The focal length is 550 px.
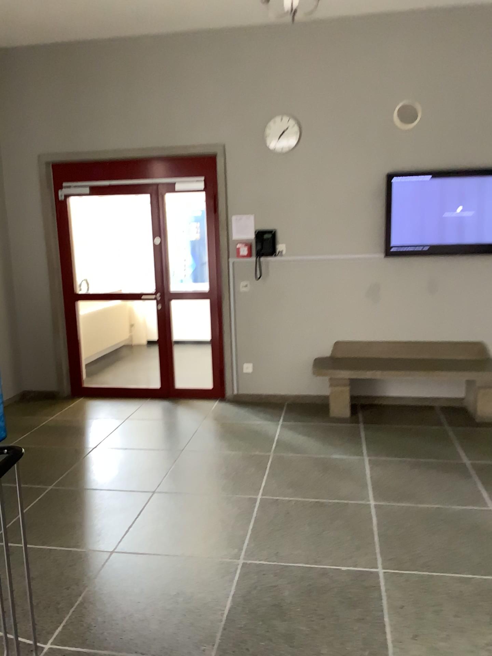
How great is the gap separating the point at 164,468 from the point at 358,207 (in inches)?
113

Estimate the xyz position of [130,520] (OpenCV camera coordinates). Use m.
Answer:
(-0.66, 1.16, 3.17)

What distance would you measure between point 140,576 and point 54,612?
1.37ft

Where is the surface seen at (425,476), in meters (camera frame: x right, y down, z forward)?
(1.19, 1.03, 3.61)

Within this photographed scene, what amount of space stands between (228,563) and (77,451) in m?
1.94

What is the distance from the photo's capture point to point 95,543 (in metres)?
2.95

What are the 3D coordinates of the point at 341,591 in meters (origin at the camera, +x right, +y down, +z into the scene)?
(0.44, 1.23, 2.48)

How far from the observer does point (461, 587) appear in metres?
2.49

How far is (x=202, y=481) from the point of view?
3645 millimetres

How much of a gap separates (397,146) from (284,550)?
144 inches

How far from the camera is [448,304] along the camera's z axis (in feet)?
16.4

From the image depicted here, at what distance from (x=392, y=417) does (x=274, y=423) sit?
1023 millimetres

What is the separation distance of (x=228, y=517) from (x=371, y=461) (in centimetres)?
124

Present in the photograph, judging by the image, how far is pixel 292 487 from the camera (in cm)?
354

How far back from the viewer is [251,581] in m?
2.57

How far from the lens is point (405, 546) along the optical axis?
2822mm

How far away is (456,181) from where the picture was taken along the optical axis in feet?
15.6

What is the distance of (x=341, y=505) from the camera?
3.28m
